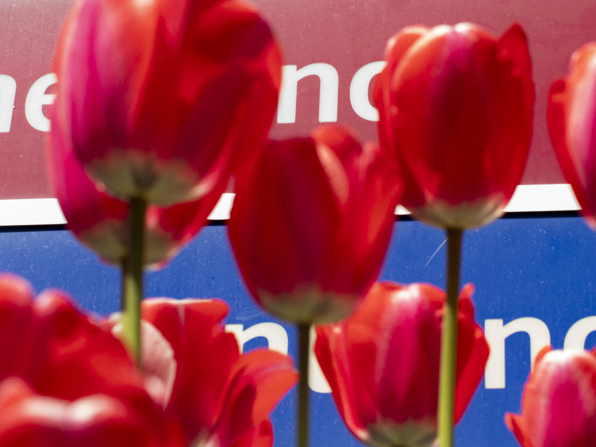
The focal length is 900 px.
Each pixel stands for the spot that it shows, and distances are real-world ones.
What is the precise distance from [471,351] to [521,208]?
0.51 meters

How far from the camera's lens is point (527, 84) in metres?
0.21

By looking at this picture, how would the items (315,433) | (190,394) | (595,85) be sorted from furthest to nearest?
(315,433) → (190,394) → (595,85)

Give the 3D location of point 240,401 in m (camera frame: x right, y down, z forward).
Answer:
(-0.02, 0.05, 0.25)

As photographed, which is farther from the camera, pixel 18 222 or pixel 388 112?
pixel 18 222

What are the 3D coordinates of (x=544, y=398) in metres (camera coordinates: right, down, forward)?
(0.07, 0.05, 0.27)

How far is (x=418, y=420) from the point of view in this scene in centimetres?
24

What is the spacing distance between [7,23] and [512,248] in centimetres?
51

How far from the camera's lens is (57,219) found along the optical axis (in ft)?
2.63

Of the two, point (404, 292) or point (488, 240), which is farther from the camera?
point (488, 240)

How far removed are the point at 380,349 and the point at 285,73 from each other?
0.58m

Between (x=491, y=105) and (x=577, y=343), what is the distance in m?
0.54

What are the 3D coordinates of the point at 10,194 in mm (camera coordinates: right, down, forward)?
(-251, -26, 822)

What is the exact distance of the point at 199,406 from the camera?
0.79 ft

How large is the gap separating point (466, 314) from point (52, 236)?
1.99 ft

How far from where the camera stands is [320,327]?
0.27m

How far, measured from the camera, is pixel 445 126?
21cm

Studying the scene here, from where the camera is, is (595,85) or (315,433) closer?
(595,85)

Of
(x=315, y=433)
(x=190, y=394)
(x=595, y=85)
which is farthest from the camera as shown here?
(x=315, y=433)

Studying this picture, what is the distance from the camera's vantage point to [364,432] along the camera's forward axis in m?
0.25

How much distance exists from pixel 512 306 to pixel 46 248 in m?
0.40

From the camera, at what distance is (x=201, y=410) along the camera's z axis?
0.79 ft

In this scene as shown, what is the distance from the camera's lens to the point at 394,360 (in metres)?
0.25
